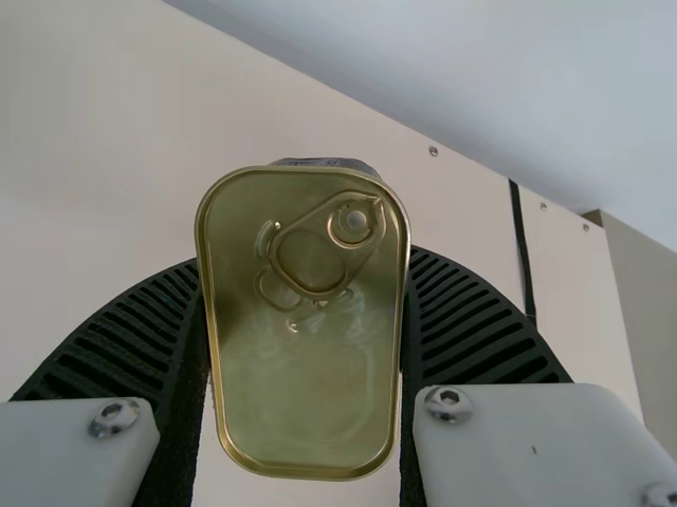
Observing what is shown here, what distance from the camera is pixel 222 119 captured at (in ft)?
1.21

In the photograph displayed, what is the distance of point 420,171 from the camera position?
0.51 metres

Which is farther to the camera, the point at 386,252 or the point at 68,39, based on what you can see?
the point at 68,39

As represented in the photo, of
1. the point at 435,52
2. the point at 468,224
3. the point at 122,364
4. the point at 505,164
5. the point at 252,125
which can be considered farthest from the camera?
the point at 505,164

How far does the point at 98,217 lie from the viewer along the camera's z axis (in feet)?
0.95

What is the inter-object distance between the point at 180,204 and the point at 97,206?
0.06m

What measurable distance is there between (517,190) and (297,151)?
388mm

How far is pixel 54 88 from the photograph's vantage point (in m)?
0.29

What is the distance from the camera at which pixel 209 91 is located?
37.0 centimetres

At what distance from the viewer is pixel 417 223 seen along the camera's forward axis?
481 mm

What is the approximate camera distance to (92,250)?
0.28 metres

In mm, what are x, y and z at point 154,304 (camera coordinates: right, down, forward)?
(-45, 14, 100)

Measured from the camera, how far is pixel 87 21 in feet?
1.05

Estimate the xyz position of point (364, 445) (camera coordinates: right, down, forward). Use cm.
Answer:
(0.7, 5.5, 11.4)

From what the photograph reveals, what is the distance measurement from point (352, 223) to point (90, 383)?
0.212 ft

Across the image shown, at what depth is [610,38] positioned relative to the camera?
0.45 metres

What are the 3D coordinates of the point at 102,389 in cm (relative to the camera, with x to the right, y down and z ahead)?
(-4.5, 2.7, 7.8)

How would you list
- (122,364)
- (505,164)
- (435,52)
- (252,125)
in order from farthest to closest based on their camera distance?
(505,164)
(435,52)
(252,125)
(122,364)

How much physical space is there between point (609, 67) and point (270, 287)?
55.3cm

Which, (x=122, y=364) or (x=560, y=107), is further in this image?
(x=560, y=107)

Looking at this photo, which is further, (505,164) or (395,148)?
(505,164)

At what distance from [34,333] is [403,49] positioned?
0.44 meters

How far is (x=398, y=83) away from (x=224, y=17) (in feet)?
0.72
